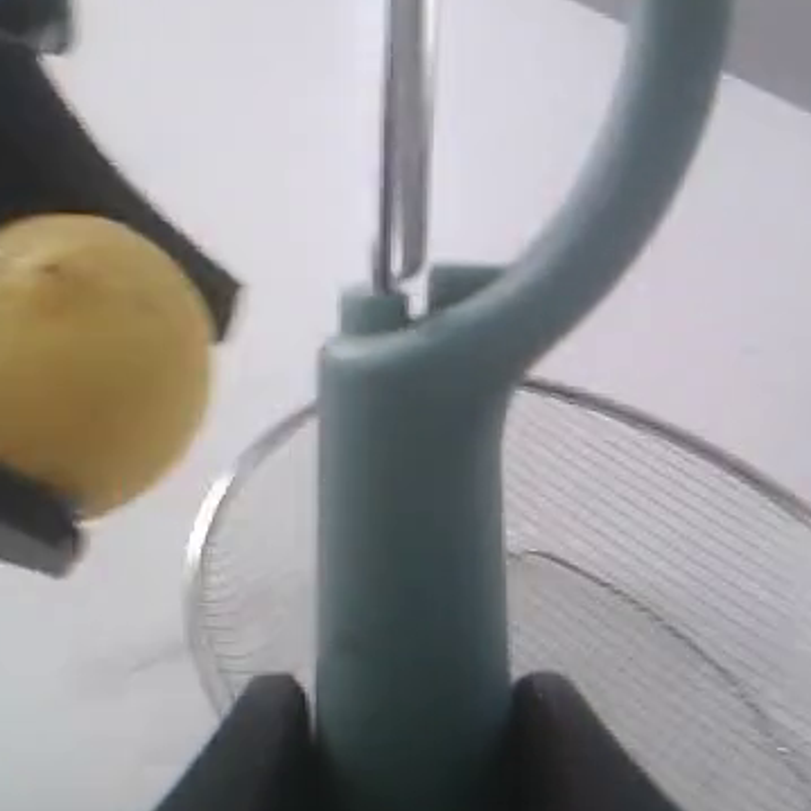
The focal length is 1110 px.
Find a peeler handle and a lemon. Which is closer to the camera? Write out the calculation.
Peeler handle: pixel (414, 651), depth ≈ 10.1 cm
Lemon: pixel (64, 362), depth ≈ 21.0 cm
Compare the depths: 10.1 < 21.0
Answer: peeler handle
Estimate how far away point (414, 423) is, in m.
0.101
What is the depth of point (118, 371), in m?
0.215
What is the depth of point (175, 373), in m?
0.224
